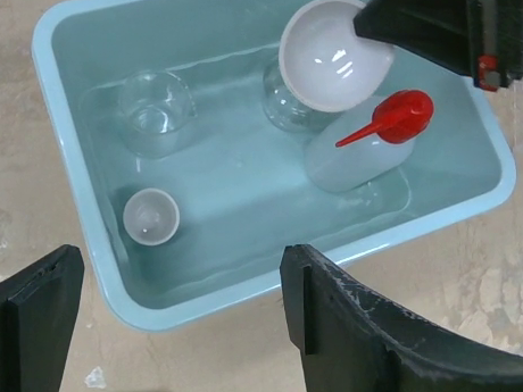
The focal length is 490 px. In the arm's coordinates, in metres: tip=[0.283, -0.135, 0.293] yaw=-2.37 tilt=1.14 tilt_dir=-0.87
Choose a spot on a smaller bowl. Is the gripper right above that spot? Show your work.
Smaller bowl: at (151, 211)
Spot straight below the gripper: (152, 302)
Offset right in the picture ≈ -0.004 m
Offset up in the picture ≈ 0.069 m
Picture right, in the arm's axes = (cos(yaw), sin(yaw)) = (cos(-2.37), sin(-2.37)) = (-0.717, -0.697)
Picture up, in the arm's axes = (-sin(yaw), cos(yaw)) = (0.697, -0.717)
Move = offset right × picture right + offset up × picture up = -0.004 × (-0.717, -0.697) + 0.069 × (0.697, -0.717) = (0.051, -0.047) m
Goal = tip + move = (0.283, -0.135) + (0.051, -0.047) = (0.334, -0.182) m
Length of the move = √(0.051² + (-0.047)²) = 0.069 m
Lined up (within 0.02 m)? 0.069 ≥ 0.02, so no
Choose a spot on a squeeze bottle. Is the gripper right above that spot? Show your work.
Squeeze bottle: at (382, 147)
Spot straight below the gripper: (152, 302)
Offset right in the picture ≈ 0.163 m
Offset up in the picture ≈ 0.108 m
Picture right, in the arm's axes = (cos(yaw), sin(yaw)) = (cos(-2.37), sin(-2.37)) = (-0.717, -0.697)
Picture up, in the arm's axes = (-sin(yaw), cos(yaw)) = (0.697, -0.717)
Move = offset right × picture right + offset up × picture up = 0.163 × (-0.717, -0.697) + 0.108 × (0.697, -0.717) = (-0.042, -0.191) m
Goal = tip + move = (0.283, -0.135) + (-0.042, -0.191) = (0.241, -0.326) m
Length of the move = √((-0.042)² + (-0.191)²) = 0.196 m
Lined up (within 0.02 m)? 0.196 ≥ 0.02, so no
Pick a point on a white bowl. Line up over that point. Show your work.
White bowl: at (335, 64)
Spot straight below the gripper: (152, 302)
Offset right in the picture ≈ 0.097 m
Offset up in the picture ≈ 0.130 m
Picture right, in the arm's axes = (cos(yaw), sin(yaw)) = (cos(-2.37), sin(-2.37)) = (-0.717, -0.697)
Picture up, in the arm's axes = (-sin(yaw), cos(yaw)) = (0.697, -0.717)
Move = offset right × picture right + offset up × picture up = 0.097 × (-0.717, -0.697) + 0.130 × (0.697, -0.717) = (0.021, -0.161) m
Goal = tip + move = (0.283, -0.135) + (0.021, -0.161) = (0.304, -0.296) m
Length of the move = √(0.021² + (-0.161)²) = 0.162 m
Lined up before moving (within 0.02 m)? 0.162 ≥ 0.02, so no
